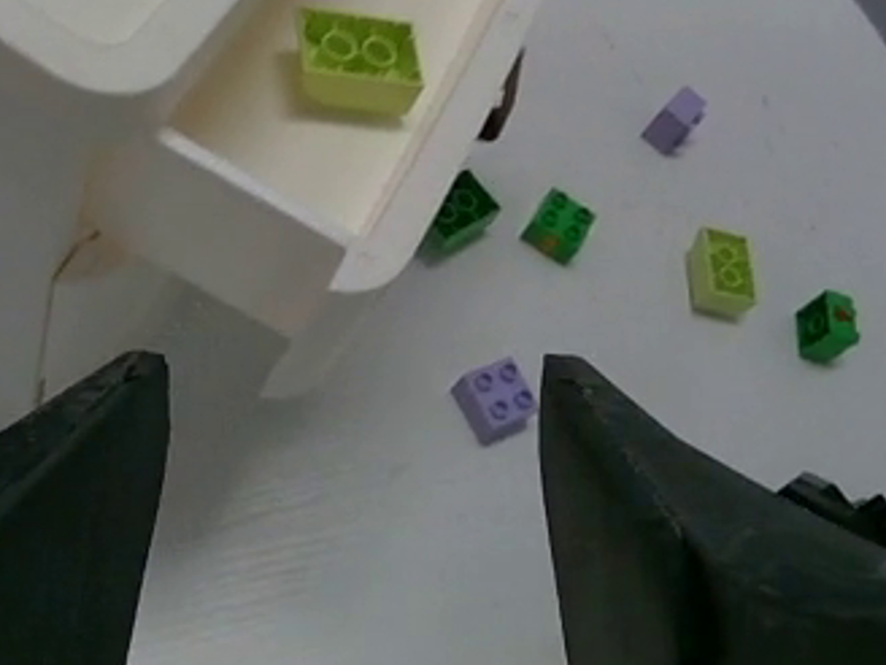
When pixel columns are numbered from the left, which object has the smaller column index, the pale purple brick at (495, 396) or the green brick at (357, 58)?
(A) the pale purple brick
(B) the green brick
B
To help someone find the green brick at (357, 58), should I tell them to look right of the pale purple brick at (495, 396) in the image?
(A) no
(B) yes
A
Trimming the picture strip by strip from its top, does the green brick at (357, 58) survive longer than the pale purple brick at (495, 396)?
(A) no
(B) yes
A
